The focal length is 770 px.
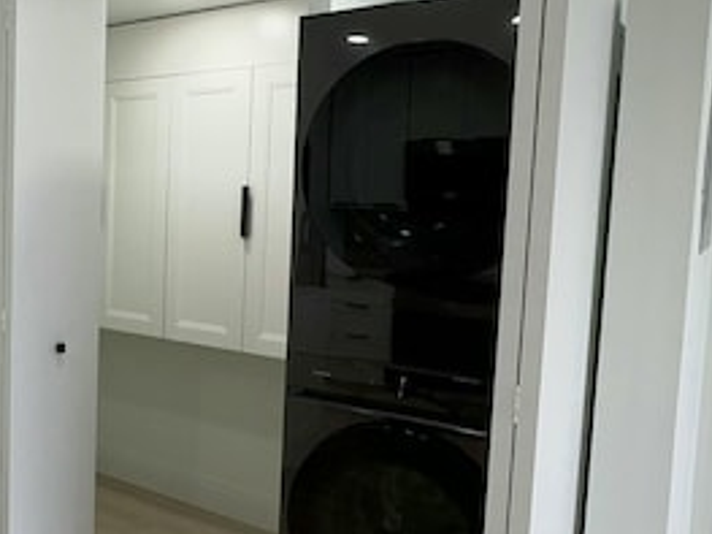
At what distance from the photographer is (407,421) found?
2.04 metres

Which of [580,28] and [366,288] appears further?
[366,288]

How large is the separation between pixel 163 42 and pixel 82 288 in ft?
5.00

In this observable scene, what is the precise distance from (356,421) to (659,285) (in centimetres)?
78

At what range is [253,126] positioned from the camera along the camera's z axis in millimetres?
3234

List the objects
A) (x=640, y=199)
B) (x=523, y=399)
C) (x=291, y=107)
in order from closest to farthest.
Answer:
(x=523, y=399), (x=640, y=199), (x=291, y=107)

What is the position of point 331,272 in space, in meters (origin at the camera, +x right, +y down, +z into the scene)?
(-0.08, 0.01, 2.13)

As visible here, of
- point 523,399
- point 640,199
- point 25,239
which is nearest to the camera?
point 523,399

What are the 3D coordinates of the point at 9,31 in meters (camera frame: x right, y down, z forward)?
(-0.99, -0.68, 2.05)

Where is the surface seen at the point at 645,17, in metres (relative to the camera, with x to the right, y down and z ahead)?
(0.56, -0.51, 1.77)

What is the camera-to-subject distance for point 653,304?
1796 millimetres

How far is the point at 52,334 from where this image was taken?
7.47 feet

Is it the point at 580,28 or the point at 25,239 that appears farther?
the point at 25,239

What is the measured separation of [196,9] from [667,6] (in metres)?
2.13

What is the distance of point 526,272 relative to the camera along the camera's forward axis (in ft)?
4.36

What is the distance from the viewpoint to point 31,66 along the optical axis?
2.11 meters

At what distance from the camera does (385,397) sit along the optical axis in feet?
6.80

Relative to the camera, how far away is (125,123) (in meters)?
3.57

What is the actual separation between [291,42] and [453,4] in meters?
1.36

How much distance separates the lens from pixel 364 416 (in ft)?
6.88

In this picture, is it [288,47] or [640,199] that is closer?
[640,199]

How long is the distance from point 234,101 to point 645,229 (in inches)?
76.6

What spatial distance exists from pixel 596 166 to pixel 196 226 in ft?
6.69
